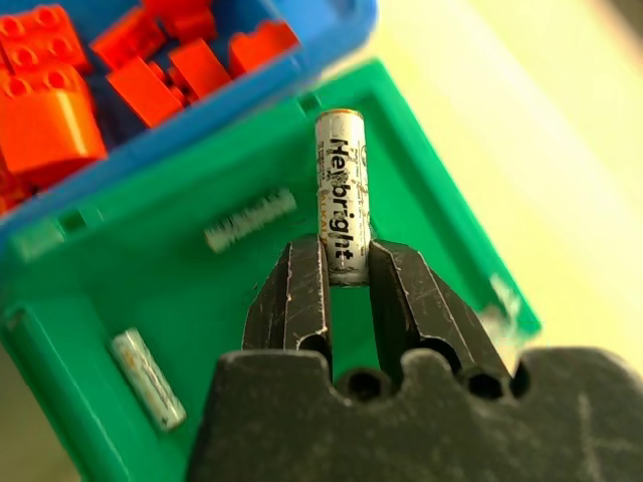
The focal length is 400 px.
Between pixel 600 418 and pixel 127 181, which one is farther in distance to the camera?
pixel 127 181

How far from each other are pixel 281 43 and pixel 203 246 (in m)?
0.096

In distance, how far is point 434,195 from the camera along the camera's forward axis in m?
0.130

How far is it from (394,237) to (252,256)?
2.70 inches

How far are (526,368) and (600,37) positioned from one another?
26.1 centimetres

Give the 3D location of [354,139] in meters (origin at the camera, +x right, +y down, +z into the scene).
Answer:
(0.012, -0.031, 0.120)

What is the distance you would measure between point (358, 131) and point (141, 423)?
0.139 metres

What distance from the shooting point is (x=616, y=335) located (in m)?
0.202

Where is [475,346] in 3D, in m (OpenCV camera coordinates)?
(0.027, 0.018, 0.067)

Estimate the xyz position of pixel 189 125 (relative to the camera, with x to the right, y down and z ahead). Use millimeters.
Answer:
(-44, -40, 138)

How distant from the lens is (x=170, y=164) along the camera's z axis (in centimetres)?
12.2

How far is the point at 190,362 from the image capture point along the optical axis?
0.171 m

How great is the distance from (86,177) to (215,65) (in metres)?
0.088

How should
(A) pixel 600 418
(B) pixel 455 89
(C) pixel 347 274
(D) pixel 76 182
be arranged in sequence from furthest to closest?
(B) pixel 455 89 > (D) pixel 76 182 > (C) pixel 347 274 > (A) pixel 600 418

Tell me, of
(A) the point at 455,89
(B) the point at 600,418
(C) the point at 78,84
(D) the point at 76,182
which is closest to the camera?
(B) the point at 600,418

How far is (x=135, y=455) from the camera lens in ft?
0.469

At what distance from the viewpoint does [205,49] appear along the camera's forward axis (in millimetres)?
188

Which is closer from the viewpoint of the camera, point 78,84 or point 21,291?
point 21,291

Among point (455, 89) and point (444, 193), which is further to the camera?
point (455, 89)

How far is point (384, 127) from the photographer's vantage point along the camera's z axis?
134 millimetres

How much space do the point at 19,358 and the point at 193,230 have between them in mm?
74

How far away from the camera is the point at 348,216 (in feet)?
0.369

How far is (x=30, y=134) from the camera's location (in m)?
0.156
